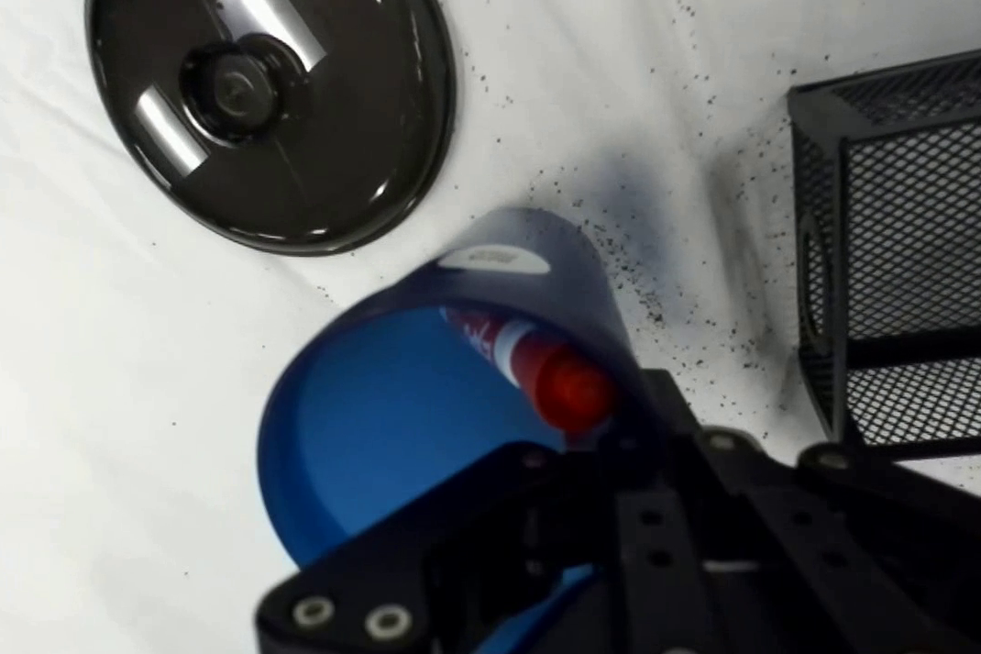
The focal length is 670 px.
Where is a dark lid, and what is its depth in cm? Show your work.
Pixel: (326, 157)
Endpoints: (115, 127), (452, 127)
Apparent span = 452 - 115 = 337 px
Physical span ≈ 10.9 cm
Distance = focal length * physical span / apparent span = 670 * 10.9 / 337 = 21.7 cm
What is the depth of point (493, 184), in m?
0.228
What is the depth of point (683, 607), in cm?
7.7
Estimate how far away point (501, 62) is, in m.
0.208
